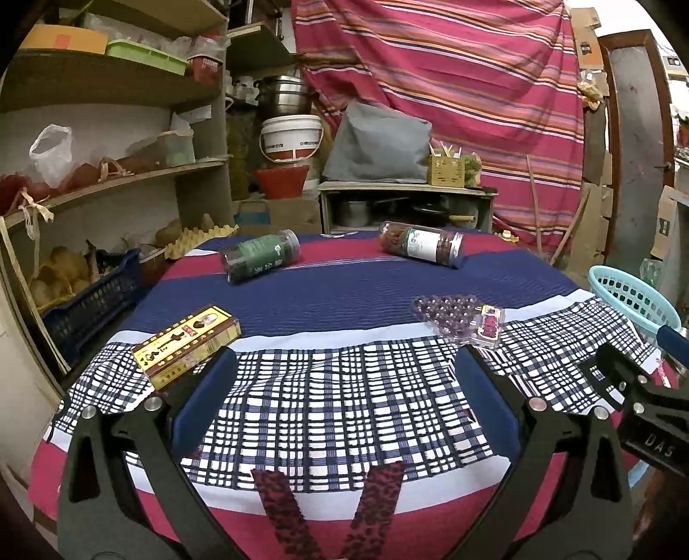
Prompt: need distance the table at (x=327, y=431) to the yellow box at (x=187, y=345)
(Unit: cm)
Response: The distance is about 16.0 cm.

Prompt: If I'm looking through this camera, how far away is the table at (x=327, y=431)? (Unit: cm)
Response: 16.9 cm, roughly.

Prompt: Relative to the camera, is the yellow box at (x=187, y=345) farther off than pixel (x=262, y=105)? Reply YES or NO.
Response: NO

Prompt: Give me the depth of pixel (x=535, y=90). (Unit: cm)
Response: Estimated at 102.5 cm.

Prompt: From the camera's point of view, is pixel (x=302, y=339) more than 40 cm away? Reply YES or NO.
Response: NO

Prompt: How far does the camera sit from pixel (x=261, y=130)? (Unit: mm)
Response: Looks like 1118 mm.

